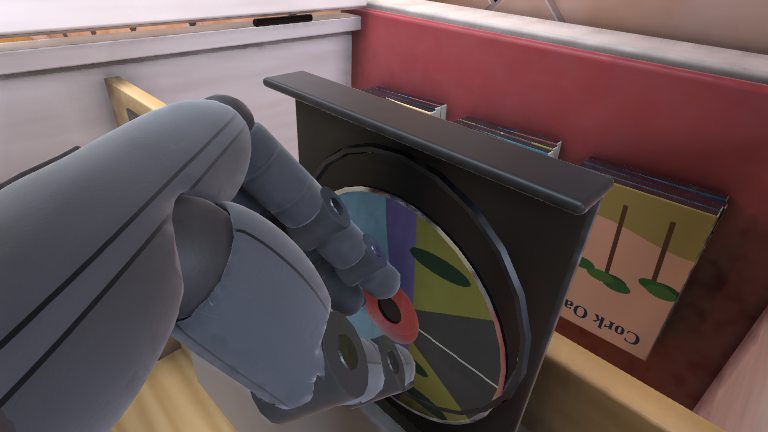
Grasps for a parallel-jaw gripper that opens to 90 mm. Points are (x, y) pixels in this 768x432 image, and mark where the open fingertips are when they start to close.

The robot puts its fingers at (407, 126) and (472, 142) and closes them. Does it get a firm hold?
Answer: No

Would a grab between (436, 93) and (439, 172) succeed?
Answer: Yes

